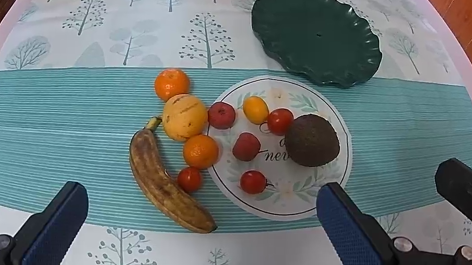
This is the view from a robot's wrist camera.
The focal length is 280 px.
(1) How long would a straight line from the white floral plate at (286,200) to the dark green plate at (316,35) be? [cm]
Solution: roughly 28.9 cm
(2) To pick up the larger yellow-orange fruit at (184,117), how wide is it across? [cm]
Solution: roughly 5.3 cm
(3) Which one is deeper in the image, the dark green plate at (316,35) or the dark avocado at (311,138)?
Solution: the dark green plate
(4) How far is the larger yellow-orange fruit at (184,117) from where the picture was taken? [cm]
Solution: roughly 29.8 cm
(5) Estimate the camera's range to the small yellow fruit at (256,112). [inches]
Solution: roughly 13.0 in
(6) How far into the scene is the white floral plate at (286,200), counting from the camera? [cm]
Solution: roughly 29.4 cm
